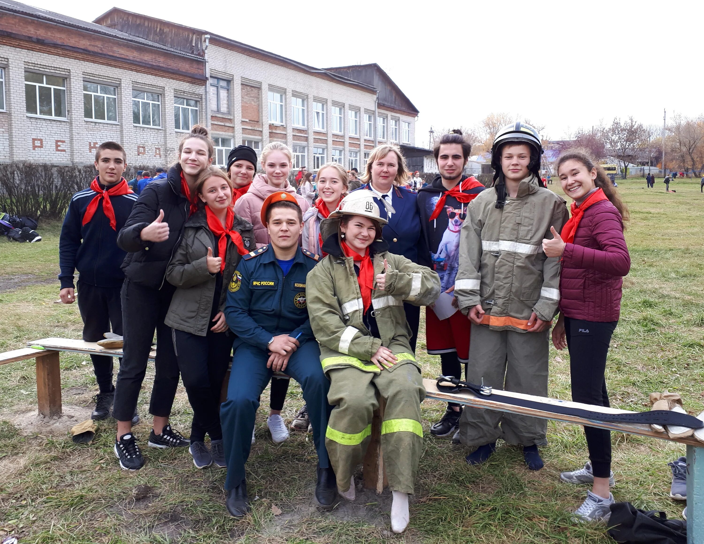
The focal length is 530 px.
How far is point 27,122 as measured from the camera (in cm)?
2172

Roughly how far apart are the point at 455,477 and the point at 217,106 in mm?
30148

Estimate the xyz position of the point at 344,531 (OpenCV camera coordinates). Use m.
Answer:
(-0.04, 1.38, 2.80)

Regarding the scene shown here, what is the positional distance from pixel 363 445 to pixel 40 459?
2.22 meters

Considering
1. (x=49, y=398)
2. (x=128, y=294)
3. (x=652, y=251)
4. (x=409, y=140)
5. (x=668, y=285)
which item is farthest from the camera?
(x=409, y=140)

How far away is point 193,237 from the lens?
3426mm

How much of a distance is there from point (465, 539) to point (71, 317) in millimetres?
6119

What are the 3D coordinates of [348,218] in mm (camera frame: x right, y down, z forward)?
(-20, -341, 3383)

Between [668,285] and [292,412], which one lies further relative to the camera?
[668,285]

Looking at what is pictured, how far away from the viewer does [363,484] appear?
3.28m

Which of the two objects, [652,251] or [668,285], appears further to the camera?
[652,251]

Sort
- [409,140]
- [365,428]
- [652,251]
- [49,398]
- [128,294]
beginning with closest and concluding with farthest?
[365,428]
[128,294]
[49,398]
[652,251]
[409,140]

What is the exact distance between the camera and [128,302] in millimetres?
3486

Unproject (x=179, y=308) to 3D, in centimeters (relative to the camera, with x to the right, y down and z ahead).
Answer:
(-112, 24, 341)

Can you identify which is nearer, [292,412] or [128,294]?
[128,294]

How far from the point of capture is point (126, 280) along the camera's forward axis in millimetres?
3518

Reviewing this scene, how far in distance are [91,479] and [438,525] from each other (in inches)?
84.8

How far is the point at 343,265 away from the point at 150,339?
143cm

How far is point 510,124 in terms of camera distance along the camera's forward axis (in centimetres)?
335

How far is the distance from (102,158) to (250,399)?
88.8 inches

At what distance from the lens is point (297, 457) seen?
364cm

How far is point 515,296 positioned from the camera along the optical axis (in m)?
3.32

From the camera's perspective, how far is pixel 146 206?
332 cm
